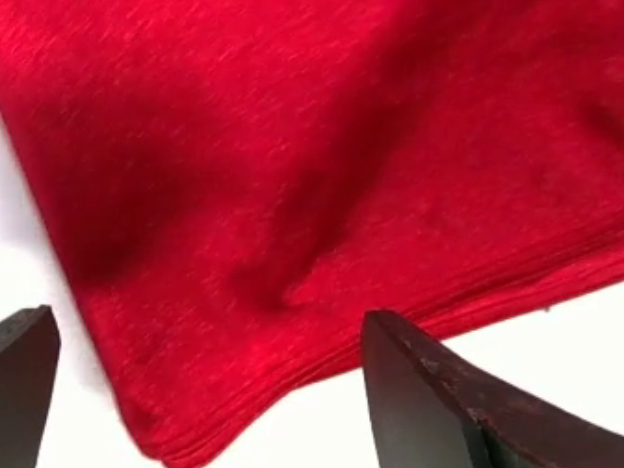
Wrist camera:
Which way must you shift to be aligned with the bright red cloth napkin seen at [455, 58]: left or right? right
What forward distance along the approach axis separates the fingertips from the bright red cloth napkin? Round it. 7 cm
